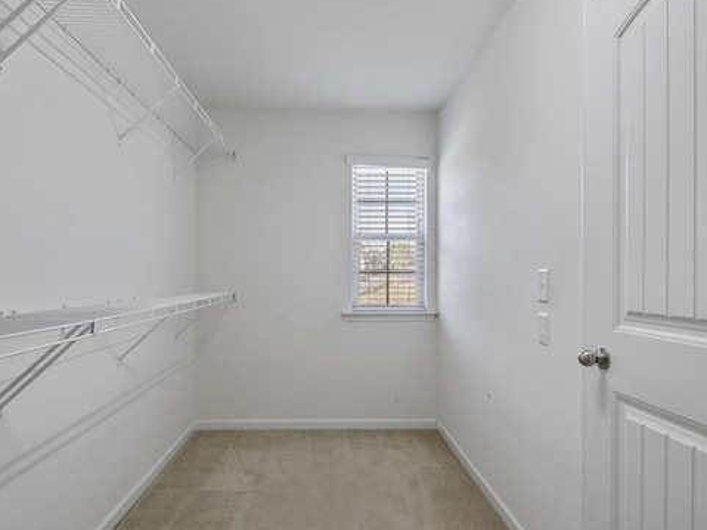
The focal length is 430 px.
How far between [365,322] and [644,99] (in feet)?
8.24

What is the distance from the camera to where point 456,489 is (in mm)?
2419

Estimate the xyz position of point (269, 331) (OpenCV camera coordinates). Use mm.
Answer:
(-665, 524, 3347)

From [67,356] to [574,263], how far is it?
6.19 feet

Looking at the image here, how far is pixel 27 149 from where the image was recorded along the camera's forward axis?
1.39m

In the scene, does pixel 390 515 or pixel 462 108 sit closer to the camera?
pixel 390 515

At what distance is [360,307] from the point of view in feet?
11.4

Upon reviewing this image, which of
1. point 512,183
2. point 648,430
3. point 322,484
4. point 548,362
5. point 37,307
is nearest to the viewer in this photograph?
point 648,430

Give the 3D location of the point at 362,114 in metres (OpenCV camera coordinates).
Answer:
(0.06, -1.18, 3.45)

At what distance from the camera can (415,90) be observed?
3.05 m

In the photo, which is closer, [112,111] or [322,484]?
[112,111]

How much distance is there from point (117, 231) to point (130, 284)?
284 millimetres

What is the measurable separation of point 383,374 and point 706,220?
267cm

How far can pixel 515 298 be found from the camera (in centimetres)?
204

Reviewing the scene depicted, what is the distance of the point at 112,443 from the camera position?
197cm

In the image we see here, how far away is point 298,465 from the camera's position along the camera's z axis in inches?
106

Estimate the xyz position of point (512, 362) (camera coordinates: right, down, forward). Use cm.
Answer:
(75, 46, 205)

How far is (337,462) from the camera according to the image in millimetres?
2736

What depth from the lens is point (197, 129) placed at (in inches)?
131

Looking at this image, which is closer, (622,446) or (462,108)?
(622,446)

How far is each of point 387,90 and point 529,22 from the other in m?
1.24

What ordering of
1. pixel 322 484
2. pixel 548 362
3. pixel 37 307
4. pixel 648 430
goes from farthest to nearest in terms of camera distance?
pixel 322 484 → pixel 548 362 → pixel 37 307 → pixel 648 430

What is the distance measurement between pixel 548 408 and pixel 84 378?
1.86 metres
